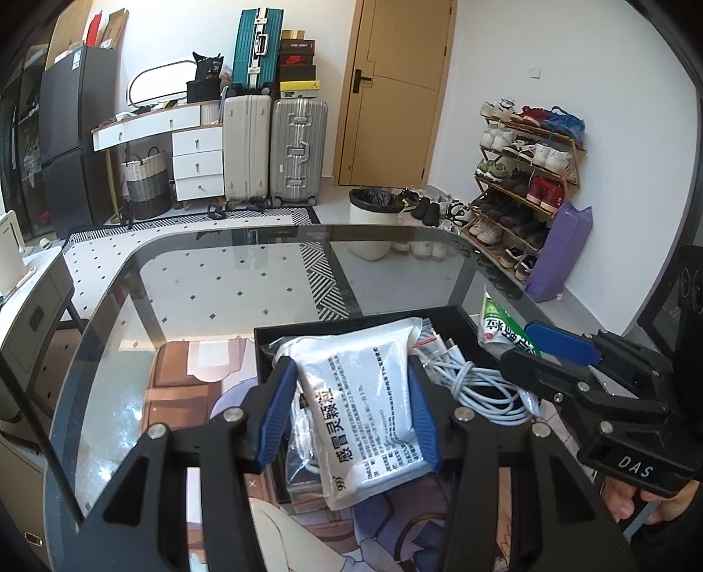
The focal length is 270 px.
The surface at column 292, row 491 or the surface at column 143, row 171: which one is nearer the camera?
=> the surface at column 292, row 491
How far away does the surface at column 422, row 259 sit from the point where this was shot, in centimetres?
=> 47.3 centimeters
the surface at column 458, row 137 further from lens than the surface at column 229, row 98
(yes/no)
=> yes
If I'm looking through this camera, how far away is the surface at column 201, row 369, in centimetres?
=> 22.2 centimeters
camera to the surface at column 318, row 77 distance pls
Report lengths in centimetres.
=> 158.3 centimeters
